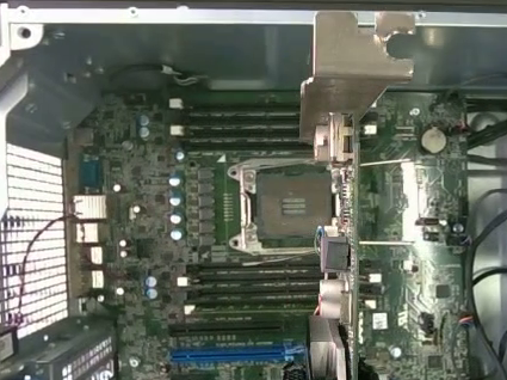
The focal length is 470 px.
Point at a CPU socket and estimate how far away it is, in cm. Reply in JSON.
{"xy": [288, 200], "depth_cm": 37.2}
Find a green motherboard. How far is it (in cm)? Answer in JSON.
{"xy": [212, 299], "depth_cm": 37.1}
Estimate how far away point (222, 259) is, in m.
0.372
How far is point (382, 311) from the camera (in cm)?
38.3
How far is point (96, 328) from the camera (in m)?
0.344
